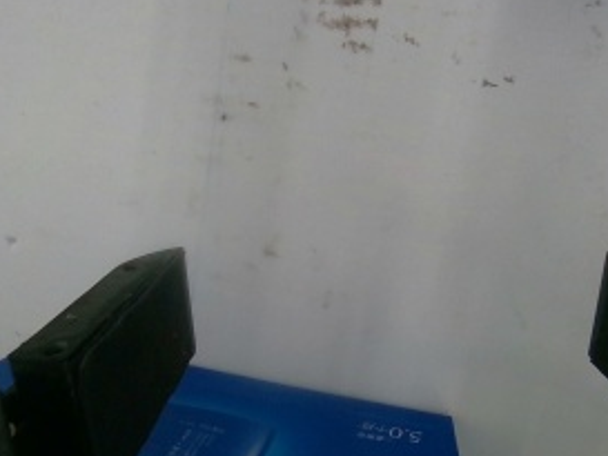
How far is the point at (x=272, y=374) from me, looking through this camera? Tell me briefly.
Close to 28.1 centimetres.
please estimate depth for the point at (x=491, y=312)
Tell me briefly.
It's 25.3 centimetres away.
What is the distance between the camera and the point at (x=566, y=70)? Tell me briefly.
Around 22.8 centimetres.
